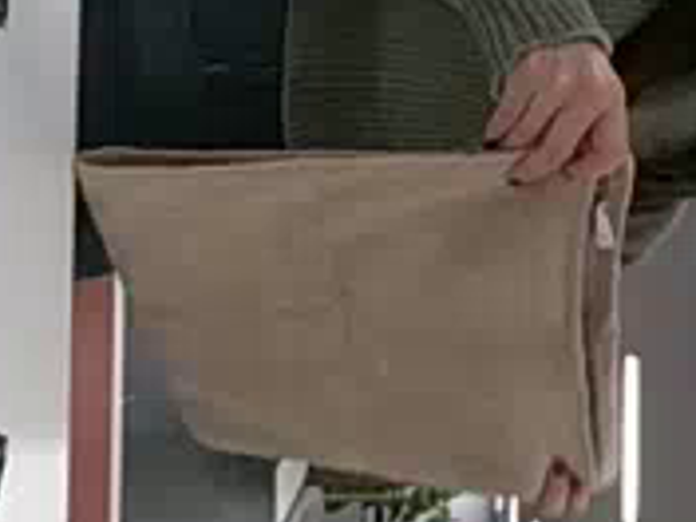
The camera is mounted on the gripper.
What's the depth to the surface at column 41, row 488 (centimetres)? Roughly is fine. It's about 61 centimetres away.
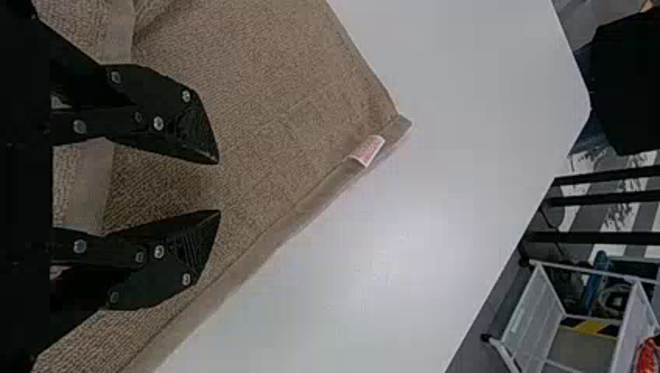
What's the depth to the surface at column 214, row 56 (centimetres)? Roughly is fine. It's about 22 centimetres away.
